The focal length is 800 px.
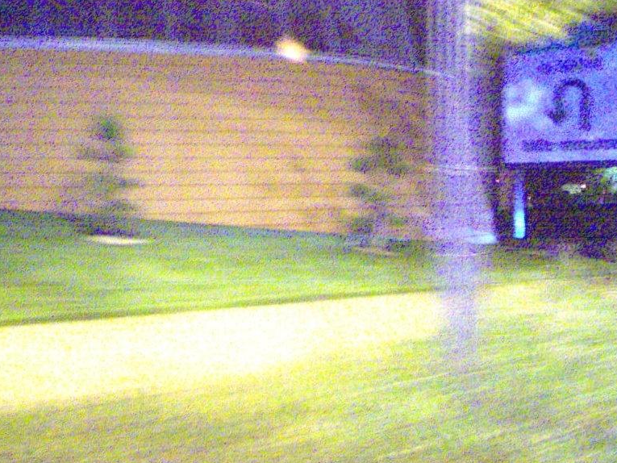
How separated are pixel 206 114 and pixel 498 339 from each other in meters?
12.9

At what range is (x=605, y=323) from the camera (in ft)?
23.2

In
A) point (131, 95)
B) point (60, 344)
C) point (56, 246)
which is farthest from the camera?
point (131, 95)

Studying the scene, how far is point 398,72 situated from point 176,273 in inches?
486

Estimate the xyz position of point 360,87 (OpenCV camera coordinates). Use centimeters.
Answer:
(132, -360, 2096)

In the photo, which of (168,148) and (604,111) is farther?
(604,111)

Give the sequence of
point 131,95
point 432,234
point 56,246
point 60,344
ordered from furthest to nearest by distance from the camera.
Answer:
point 432,234 → point 131,95 → point 56,246 → point 60,344

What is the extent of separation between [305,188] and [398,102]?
14.2 feet

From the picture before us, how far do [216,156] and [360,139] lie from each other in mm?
4210

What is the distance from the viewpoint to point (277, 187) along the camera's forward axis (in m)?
18.8

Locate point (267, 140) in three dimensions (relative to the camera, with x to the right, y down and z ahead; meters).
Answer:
(-1.00, -2.07, 18.94)

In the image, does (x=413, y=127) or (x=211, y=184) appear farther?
(x=413, y=127)

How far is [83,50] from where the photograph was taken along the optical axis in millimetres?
17467

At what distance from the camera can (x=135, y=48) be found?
1793 cm

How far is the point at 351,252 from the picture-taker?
50.6ft

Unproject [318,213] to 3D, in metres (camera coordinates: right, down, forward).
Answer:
(0.21, -0.42, 19.30)

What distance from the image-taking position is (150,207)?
56.9 ft

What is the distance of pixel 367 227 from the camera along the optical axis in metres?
16.9

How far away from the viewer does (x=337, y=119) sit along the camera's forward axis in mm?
20223

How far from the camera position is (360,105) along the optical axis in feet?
68.4

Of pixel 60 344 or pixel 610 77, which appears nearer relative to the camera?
pixel 60 344

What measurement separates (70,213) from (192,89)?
4.24 metres

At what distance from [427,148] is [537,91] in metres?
3.56
